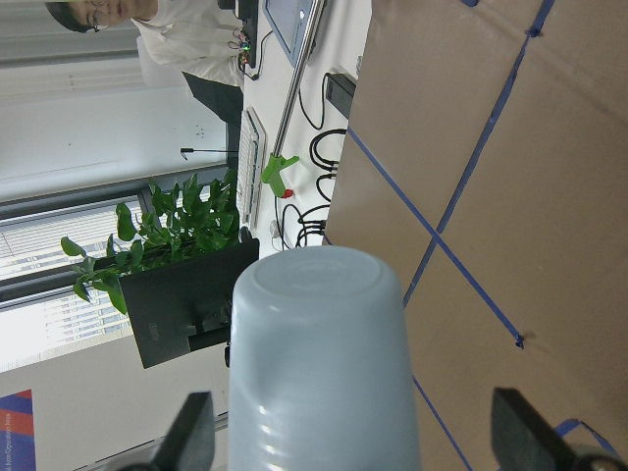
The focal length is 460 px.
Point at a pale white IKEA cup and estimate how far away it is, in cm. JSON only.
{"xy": [321, 399], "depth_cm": 14.4}
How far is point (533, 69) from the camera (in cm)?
39.1
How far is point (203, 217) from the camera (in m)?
3.05
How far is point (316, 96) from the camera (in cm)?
93.2
